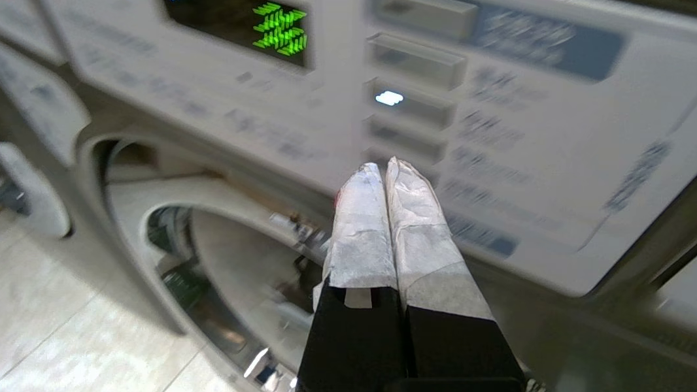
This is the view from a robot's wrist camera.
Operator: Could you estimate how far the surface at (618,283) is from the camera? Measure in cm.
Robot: Close to 13.1cm.
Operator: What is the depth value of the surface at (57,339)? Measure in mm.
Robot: Close to 1020mm.
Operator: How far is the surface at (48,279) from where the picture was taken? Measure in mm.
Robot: About 1122mm from the camera.
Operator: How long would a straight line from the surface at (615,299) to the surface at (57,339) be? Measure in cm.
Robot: 123.2cm
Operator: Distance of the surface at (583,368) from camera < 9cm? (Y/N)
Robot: N.
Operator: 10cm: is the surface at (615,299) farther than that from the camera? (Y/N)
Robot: Y.
